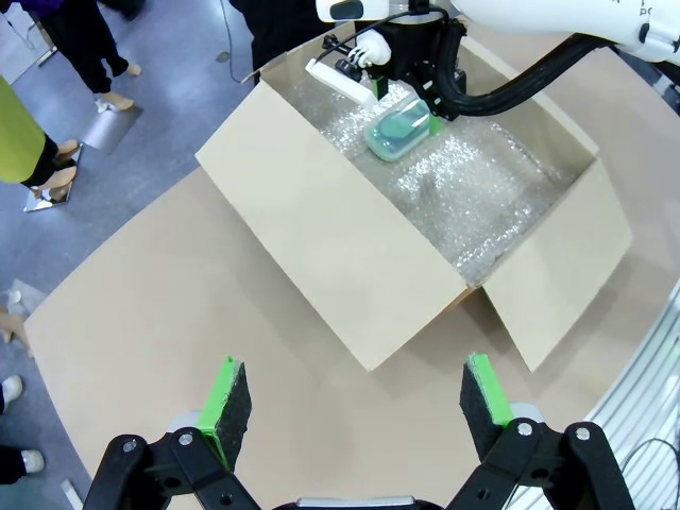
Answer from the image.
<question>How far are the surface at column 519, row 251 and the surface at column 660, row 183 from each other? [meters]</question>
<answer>0.423</answer>
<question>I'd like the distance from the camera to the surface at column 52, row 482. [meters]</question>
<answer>1.149</answer>
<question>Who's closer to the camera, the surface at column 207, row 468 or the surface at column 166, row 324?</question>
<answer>surface at column 207, row 468</answer>
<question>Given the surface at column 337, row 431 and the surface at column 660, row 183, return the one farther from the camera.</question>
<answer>surface at column 660, row 183</answer>
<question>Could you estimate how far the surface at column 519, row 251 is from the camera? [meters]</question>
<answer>0.352</answer>
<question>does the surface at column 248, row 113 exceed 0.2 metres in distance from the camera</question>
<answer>yes</answer>
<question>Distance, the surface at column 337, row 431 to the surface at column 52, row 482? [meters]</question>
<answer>1.678</answer>
